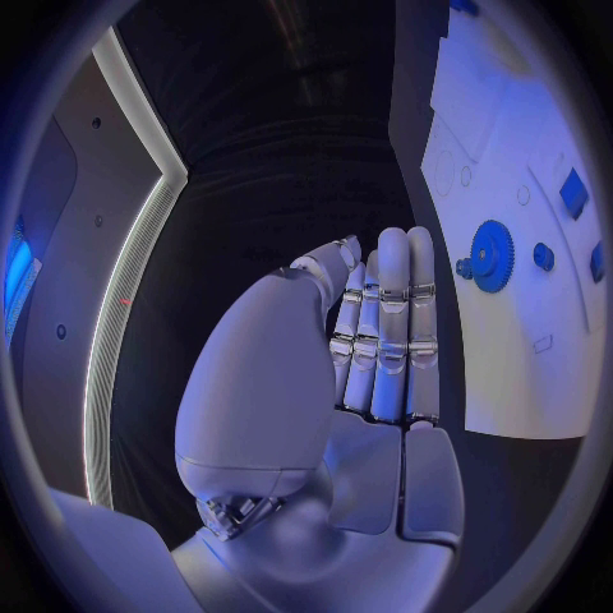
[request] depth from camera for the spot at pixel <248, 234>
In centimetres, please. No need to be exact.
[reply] 82 cm.
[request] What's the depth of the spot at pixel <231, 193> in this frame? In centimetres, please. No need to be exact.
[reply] 100 cm.
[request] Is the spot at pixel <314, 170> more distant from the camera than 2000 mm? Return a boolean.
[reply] False
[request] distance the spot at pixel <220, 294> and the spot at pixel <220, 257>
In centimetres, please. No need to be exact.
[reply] 19 cm.
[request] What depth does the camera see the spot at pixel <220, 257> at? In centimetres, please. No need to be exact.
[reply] 81 cm.
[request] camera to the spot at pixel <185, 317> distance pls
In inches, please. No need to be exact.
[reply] 28 in.
